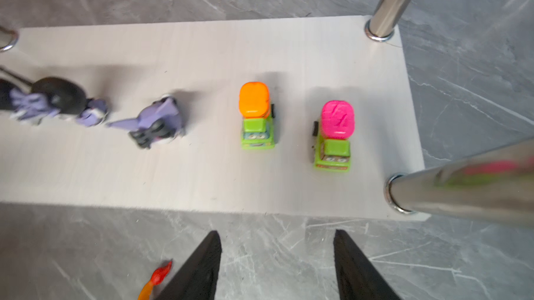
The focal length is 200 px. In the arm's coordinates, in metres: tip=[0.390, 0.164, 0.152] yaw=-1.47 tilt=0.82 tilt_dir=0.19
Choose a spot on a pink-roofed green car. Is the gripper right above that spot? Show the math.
Pink-roofed green car: at (333, 130)
Going straight down, the gripper lands at: (288, 220)
Error right in the picture ≈ 0.038 m
Error up in the picture ≈ 0.067 m
Picture right, in the arm's axes = (cos(yaw), sin(yaw)) = (cos(-1.47), sin(-1.47)) = (0.101, -0.995)
Picture up, in the arm's axes = (-sin(yaw), cos(yaw)) = (0.995, 0.101)
Move = error right · picture right + error up · picture up = 0.038 · (0.101, -0.995) + 0.067 · (0.995, 0.101) = (0.071, -0.031) m
New position = tip + move = (0.390, 0.164) + (0.071, -0.031) = (0.461, 0.133) m
Length of the move = √(0.071² + (-0.031)²) = 0.077 m
Lined up (within 0.02 m)? 0.077 ≥ 0.02, so no
